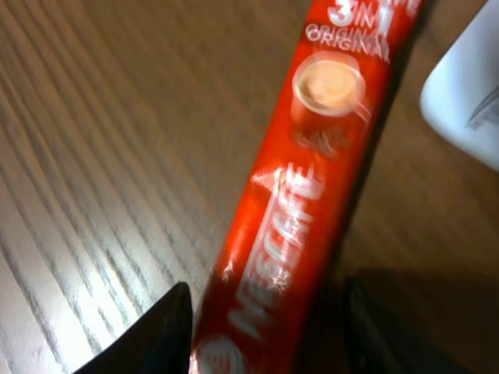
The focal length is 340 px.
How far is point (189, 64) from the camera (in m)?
0.11
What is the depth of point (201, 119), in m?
0.11
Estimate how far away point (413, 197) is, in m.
0.10
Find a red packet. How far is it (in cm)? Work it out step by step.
Location: (270, 264)
Edges: (253, 167), (346, 201)
Apparent size = √((346 - 253)² + (201 - 167)²) = 99 px
Real size ≈ 2.7 cm
Depth = focal length × real size / apparent size = 340 × 2.7 / 99 = 9.3 cm
